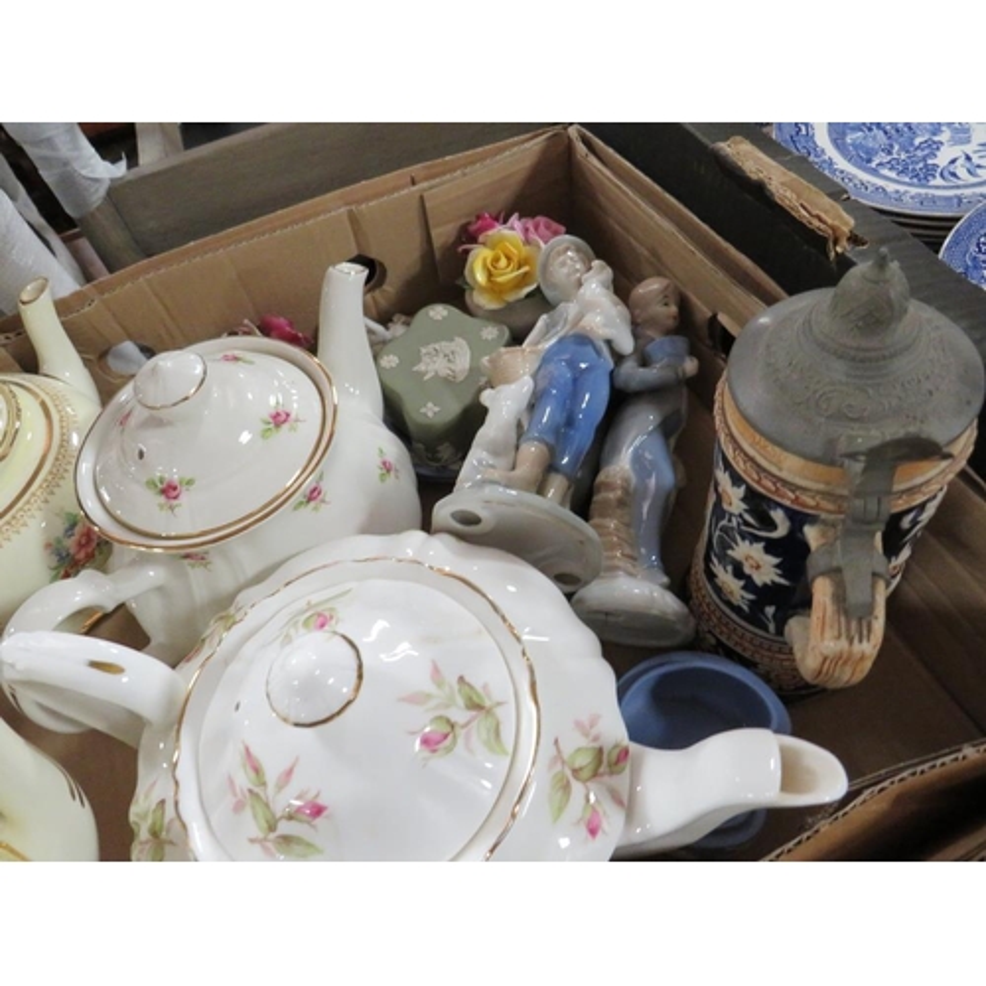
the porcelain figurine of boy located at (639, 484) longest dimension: 156 millimeters
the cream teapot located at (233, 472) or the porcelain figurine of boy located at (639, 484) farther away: the porcelain figurine of boy
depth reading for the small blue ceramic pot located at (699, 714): 549 millimeters
